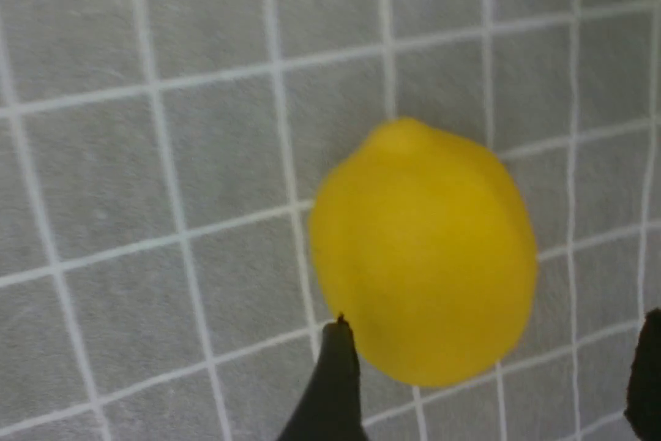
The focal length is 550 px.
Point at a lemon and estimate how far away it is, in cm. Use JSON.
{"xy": [422, 252], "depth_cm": 14.7}
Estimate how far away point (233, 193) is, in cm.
18.7
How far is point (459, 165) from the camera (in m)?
0.157
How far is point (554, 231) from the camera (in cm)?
23.8
